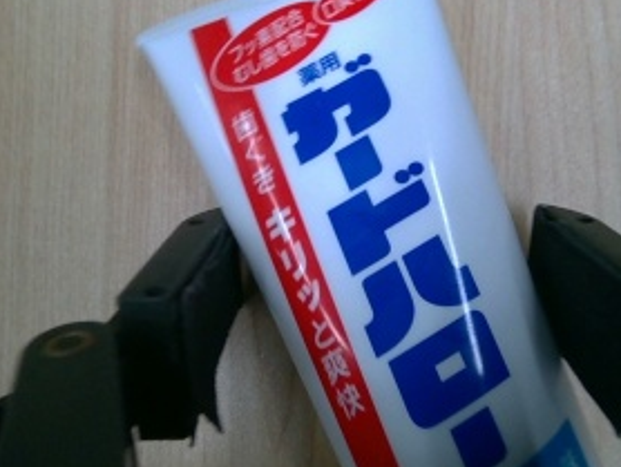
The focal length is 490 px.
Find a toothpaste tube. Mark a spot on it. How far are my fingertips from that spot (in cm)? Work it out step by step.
Where the fingertips would meet: pixel (381, 240), depth ≈ 11.2 cm
Toothpaste tube: pixel (309, 70), depth ≈ 8.6 cm
Forward = object depth - fingertip depth = 8.6 - 11.2 = -2.6 cm
Right of the fingertips ≈ -1.5 cm
Down from the fingertips ≈ -3.2 cm
Straight-line distance = √(forward² + right² + down²) = √((-2.6)² + (-1.5)² + (-3.2)²) = 4.4 cm
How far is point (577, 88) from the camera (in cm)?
10.8
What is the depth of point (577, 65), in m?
0.11
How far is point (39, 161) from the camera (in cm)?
10.8
